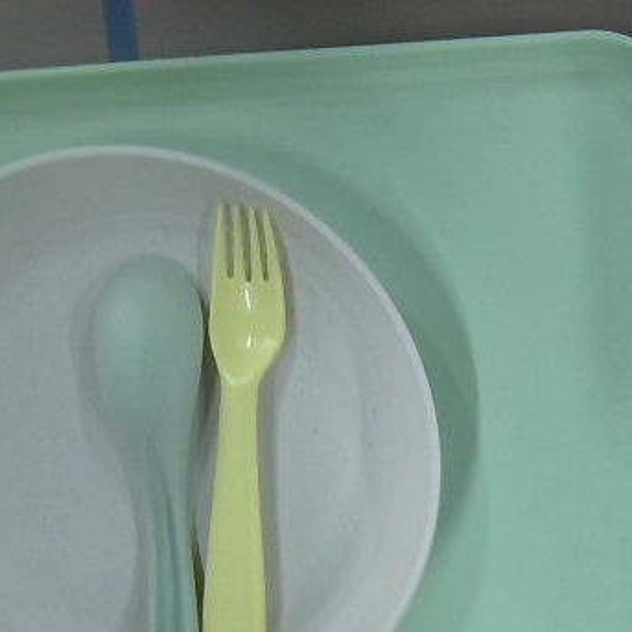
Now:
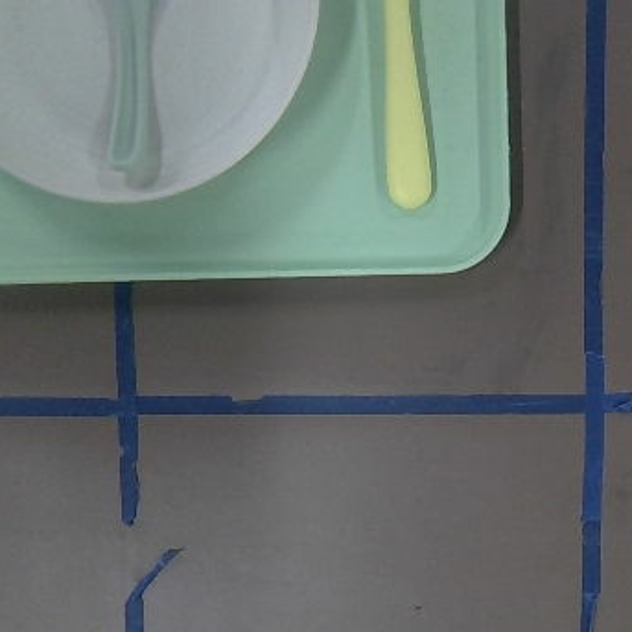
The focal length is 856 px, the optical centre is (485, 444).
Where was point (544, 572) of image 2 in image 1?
out of view
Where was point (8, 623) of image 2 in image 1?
out of view
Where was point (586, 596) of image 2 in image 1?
out of view
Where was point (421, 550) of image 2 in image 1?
out of view
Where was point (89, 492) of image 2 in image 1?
out of view
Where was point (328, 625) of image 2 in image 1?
out of view
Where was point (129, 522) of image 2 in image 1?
out of view
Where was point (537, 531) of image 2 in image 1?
out of view
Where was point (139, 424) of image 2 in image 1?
out of view
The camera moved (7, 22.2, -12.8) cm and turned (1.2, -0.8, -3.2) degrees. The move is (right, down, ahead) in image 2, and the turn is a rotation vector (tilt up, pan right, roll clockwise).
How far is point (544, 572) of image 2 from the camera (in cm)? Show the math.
In image 1: out of view, so can't triangulate
Depth by eye ≈ 45.9 cm
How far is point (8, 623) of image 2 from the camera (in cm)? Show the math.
In image 1: out of view, so can't triangulate
Depth by eye ≈ 45.7 cm
